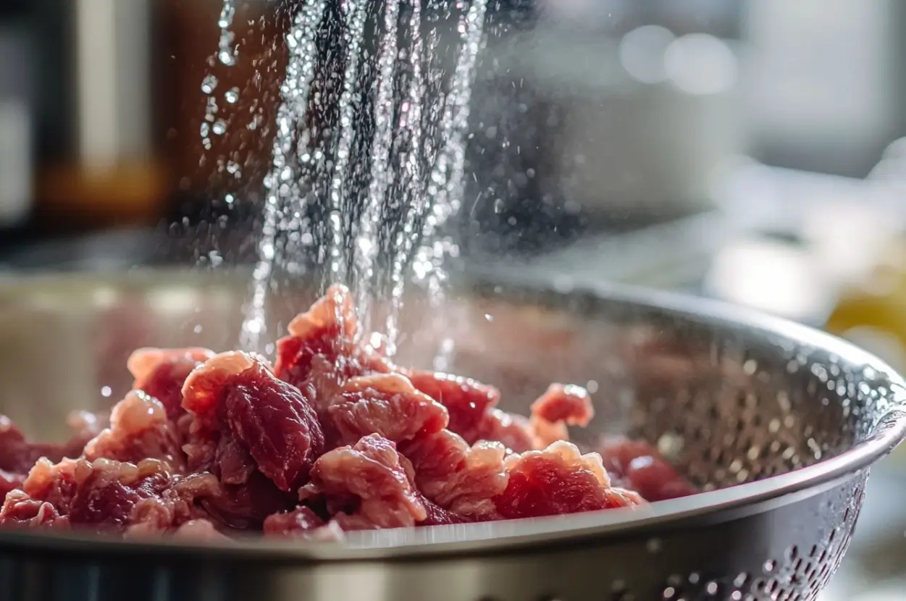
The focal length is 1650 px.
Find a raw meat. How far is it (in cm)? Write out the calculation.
Position in the image: (559, 484)
Edges: (506, 484), (635, 493)
Span in the image = sqrt((635 - 506)**2 + (493 - 484)**2) = 129 px
Real span ~ 4.2 cm
Depth = focal length * real span / span in the image = 1650 * 4.2 / 129 = 53.7 cm
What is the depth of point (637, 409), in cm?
64.0
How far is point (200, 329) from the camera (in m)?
0.644
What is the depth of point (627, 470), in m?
0.606
